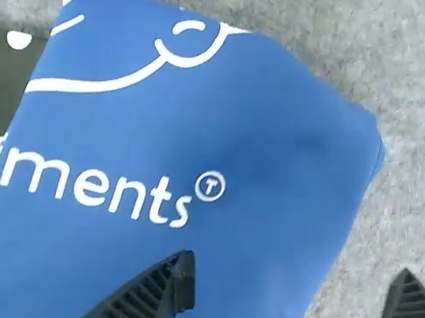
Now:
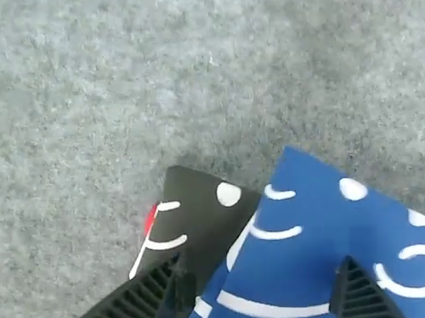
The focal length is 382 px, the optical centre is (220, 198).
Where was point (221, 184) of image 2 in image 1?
[10, 32]
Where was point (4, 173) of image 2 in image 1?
out of view
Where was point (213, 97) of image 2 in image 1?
out of view
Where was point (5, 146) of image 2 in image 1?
out of view
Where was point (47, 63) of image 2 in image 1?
out of view
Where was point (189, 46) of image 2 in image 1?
out of view
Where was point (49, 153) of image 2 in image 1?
out of view
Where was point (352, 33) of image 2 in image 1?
out of view
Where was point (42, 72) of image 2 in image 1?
out of view
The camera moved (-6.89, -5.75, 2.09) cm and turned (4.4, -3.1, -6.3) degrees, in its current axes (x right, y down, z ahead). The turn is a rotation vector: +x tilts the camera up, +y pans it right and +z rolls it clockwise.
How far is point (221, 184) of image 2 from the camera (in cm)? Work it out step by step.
Same point in image 1: (10, 32)
Lens distortion: small
Without the rotation = (10, 32) rotated by (-4.4, 3.1, 6.3) degrees = (59, 50)
Disparity in x = 59 − 221 = -162 px
Pixels from centre = 59 − 220 = -161 px
Depth = (focal length × move right − pixels from centre × move ahead) / disparity = (382 × (-6.89) − (-161) × 2.09) / (-162) = (-2631.98 − (-336.49)) / (-162) = -2295.49 / (-162) = 14.2 cm
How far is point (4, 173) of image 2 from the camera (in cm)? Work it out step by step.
Same point in image 1: out of view, so can't triangulate
Depth by eye ≈ 14.7 cm
